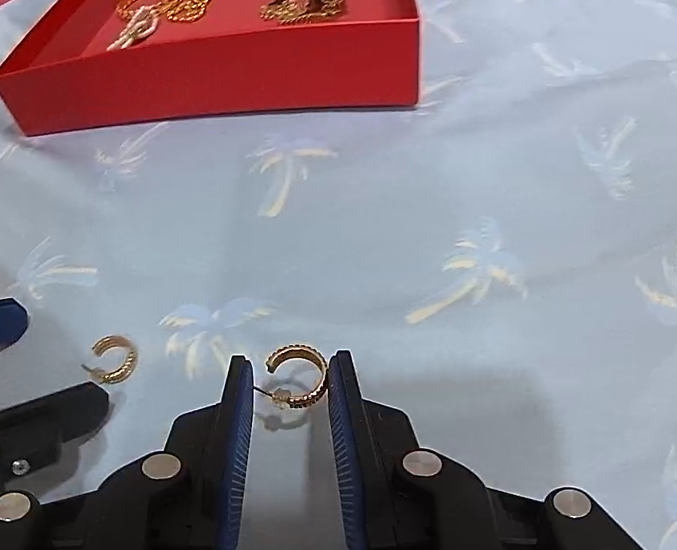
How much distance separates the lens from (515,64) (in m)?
0.258

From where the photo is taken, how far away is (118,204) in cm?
20.9

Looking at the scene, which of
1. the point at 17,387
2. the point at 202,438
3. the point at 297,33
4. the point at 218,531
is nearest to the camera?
the point at 218,531

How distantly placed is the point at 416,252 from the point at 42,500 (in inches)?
6.26

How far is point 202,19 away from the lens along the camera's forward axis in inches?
12.31

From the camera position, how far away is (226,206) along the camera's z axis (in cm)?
20.5

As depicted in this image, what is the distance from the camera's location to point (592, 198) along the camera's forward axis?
199mm

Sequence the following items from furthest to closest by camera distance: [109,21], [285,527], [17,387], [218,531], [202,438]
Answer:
[109,21]
[17,387]
[285,527]
[202,438]
[218,531]

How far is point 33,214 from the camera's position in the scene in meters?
0.210

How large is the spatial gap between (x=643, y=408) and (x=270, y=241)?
15.1cm

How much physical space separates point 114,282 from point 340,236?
92mm

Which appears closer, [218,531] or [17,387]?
[218,531]

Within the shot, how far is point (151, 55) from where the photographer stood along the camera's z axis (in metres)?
0.212

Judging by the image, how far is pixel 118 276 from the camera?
0.183m

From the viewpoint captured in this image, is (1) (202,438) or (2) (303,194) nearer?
(1) (202,438)

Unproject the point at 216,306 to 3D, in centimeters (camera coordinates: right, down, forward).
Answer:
(-4.4, 1.2, 17.3)

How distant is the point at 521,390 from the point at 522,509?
0.250 feet

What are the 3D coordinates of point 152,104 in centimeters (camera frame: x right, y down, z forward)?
(-9.8, -9.1, 23.8)

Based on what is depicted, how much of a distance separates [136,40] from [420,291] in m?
0.276

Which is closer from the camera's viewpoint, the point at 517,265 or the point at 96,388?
the point at 96,388

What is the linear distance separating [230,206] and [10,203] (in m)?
0.126

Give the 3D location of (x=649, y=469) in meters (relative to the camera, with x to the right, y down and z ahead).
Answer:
(0.100, 0.062, 0.126)

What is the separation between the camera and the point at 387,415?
0.098m
